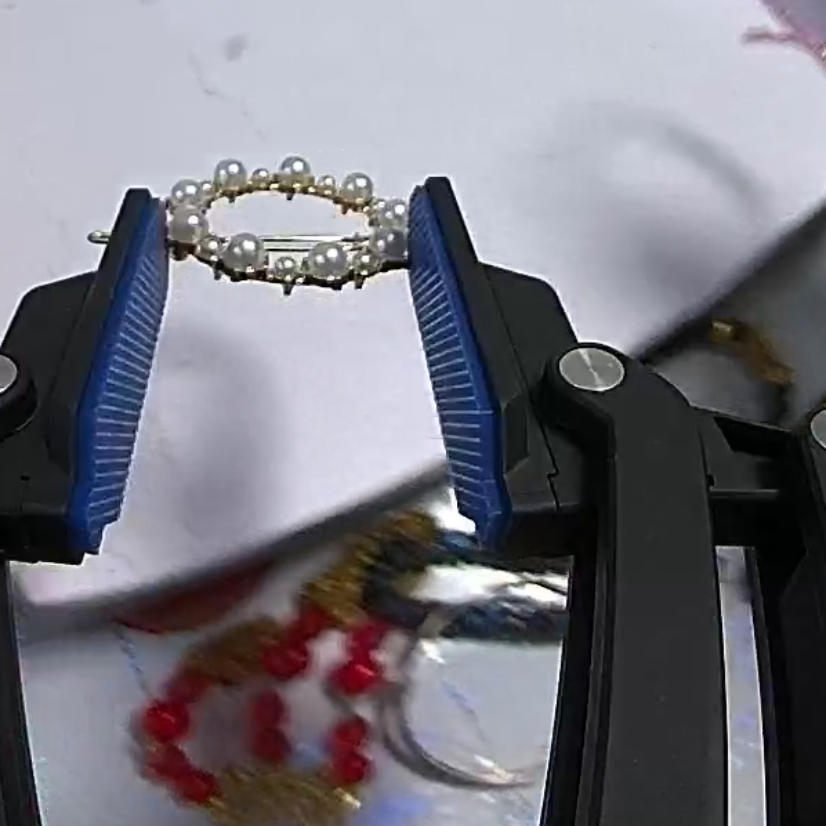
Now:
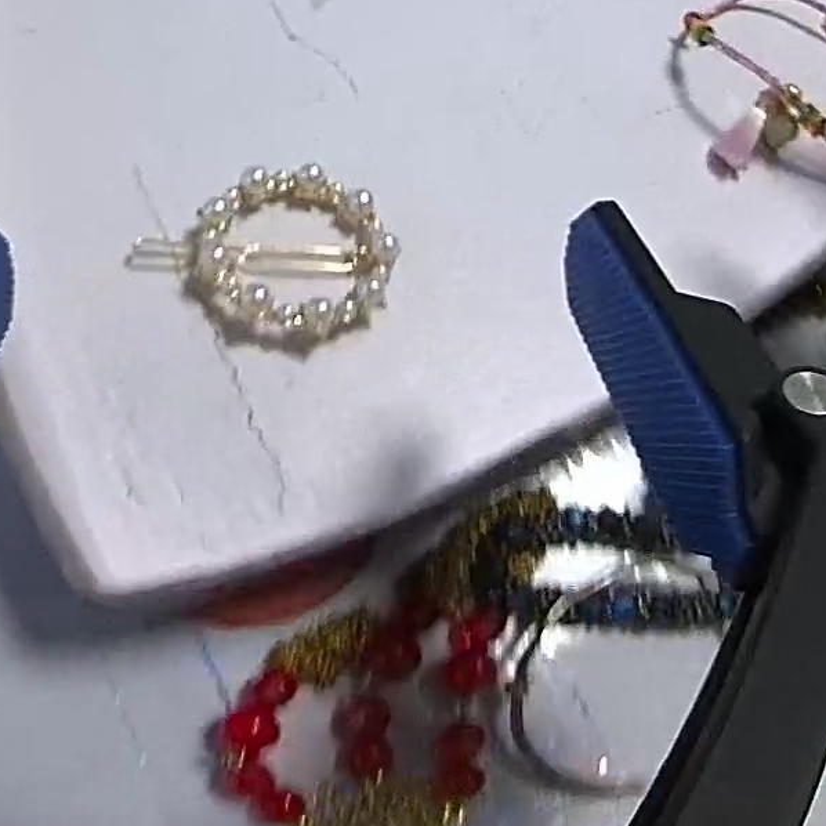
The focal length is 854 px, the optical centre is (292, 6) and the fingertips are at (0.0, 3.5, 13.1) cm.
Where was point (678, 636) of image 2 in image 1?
[552, 647]
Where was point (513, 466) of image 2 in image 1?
[403, 492]
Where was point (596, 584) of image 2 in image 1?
[474, 601]
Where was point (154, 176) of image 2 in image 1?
[73, 225]
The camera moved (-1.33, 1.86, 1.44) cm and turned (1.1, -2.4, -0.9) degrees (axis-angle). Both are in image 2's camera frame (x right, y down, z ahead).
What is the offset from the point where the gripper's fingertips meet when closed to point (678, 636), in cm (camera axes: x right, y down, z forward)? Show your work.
Same point in image 1: (552, 647)
Lens distortion: too large to triangulate
Depth ~ 11.1 cm
Right of the camera ~ 7.0 cm
Down from the camera ~ 11.4 cm
From the fingertips = (right, down, depth) - fingertips = (7.0, 11.4, 11.1) - (0.0, 3.5, 13.1) = (7.0, 7.9, -2.0) cm
If I closed now, would that point be between the fingertips? no
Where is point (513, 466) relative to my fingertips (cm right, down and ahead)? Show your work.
Same point in image 1: (403, 492)
Lens distortion: too large to triangulate
Depth ~ 12.5 cm
Right of the camera ~ 3.7 cm
Down from the camera ~ 7.7 cm
From the fingertips = (right, down, depth) - fingertips = (3.7, 7.7, 12.5) - (0.0, 3.5, 13.1) = (3.7, 4.2, -0.6) cm
If I closed now, would that point be between the fingertips? no
